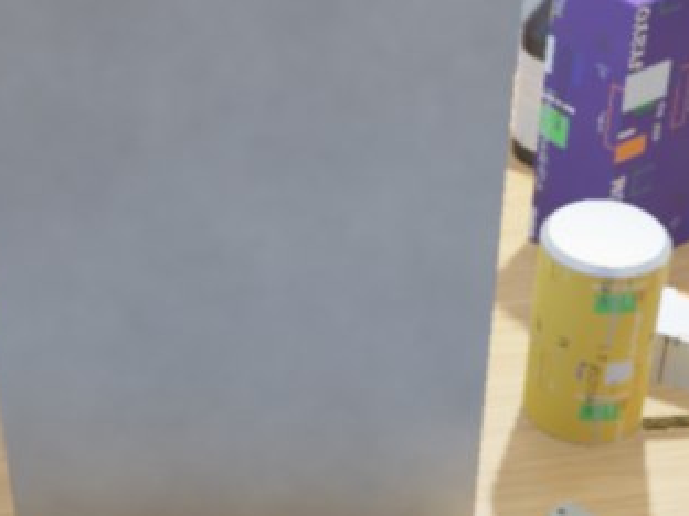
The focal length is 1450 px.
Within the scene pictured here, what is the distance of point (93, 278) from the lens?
24.23 inches

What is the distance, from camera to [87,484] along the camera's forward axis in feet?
2.246

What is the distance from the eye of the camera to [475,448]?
2.284 feet

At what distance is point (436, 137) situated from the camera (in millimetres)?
592

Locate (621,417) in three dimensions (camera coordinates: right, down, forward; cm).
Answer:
(14.8, 8.6, 79.0)

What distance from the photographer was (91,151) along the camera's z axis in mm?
578

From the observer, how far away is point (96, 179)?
58.6cm

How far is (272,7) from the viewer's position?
550 millimetres

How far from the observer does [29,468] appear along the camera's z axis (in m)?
0.675

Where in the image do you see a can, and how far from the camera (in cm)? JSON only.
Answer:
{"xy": [595, 320], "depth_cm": 74.8}

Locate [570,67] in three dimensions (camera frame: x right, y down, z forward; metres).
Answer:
(0.134, -0.114, 0.869)
